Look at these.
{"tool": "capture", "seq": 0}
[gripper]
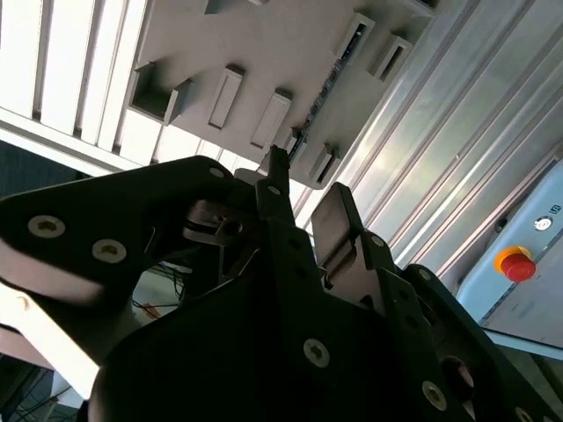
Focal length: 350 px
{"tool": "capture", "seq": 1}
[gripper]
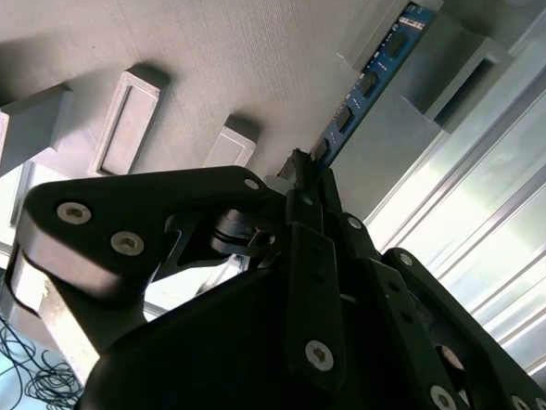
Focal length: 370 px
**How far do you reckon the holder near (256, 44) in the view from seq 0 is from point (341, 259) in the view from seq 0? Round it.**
approximately 0.23 m

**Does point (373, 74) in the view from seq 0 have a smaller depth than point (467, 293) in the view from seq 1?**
nope

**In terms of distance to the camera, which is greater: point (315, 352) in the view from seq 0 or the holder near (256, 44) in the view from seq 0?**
the holder near (256, 44) in the view from seq 0

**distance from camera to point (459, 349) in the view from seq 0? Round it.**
approximately 0.10 m

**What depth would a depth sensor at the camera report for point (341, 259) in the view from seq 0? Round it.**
approximately 0.13 m

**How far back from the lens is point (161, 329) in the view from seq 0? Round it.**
approximately 0.06 m

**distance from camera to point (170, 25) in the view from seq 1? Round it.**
approximately 0.15 m

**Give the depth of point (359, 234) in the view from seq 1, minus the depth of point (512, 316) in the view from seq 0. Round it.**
-0.29 m

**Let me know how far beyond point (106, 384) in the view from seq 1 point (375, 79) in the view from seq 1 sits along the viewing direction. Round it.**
approximately 0.08 m

